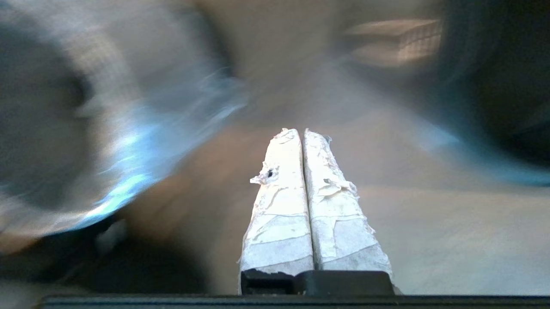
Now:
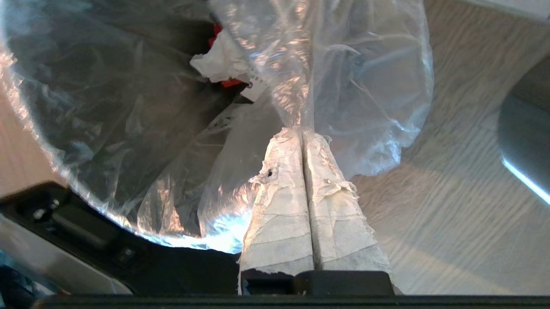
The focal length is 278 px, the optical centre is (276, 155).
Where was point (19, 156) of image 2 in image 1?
out of view
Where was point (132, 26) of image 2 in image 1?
out of view
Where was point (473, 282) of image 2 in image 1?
[374, 197]
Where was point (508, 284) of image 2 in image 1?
[395, 187]
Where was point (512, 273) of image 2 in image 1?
[393, 177]
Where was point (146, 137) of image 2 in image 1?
[14, 149]
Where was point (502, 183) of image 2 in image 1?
[352, 109]
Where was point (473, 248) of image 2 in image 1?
[359, 169]
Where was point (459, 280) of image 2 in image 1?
[364, 200]
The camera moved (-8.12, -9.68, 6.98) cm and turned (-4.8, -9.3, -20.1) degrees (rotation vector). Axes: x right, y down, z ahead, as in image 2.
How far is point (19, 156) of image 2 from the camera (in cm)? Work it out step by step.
Same point in image 1: out of view, so can't triangulate
Depth ≈ 76.6 cm
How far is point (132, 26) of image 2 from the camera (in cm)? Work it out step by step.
Same point in image 1: out of view, so can't triangulate
Depth ≈ 24.5 cm
